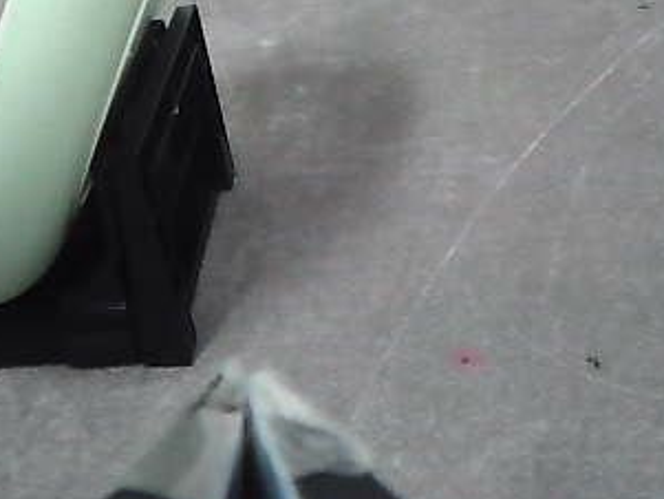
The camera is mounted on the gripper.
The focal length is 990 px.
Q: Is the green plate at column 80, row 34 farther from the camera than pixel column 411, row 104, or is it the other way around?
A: pixel column 411, row 104
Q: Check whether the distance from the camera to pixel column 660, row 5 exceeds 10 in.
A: Yes.
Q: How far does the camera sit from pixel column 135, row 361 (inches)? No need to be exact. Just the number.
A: 13
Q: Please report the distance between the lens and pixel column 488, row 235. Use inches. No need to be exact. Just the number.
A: 14
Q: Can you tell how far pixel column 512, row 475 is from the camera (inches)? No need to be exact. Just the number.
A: 11
